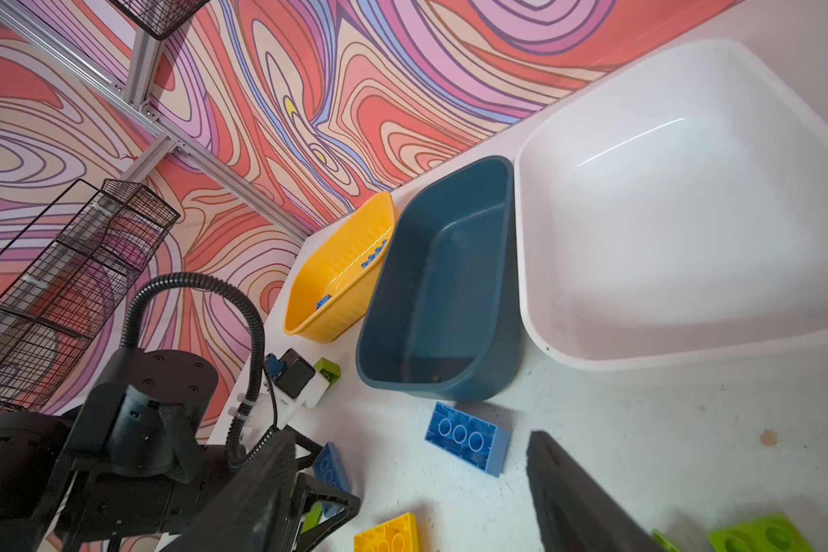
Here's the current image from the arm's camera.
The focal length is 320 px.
From the end effector fingertips to the studs-up green brick at (770,533) it is 177 millimeters.
The left-right offset of the blue lego at (470,438) with respect to the end effector is 52 millimeters to the right.
The approach-axis offset between the TCP and the blue lego at (470,438) is 103 millimeters.
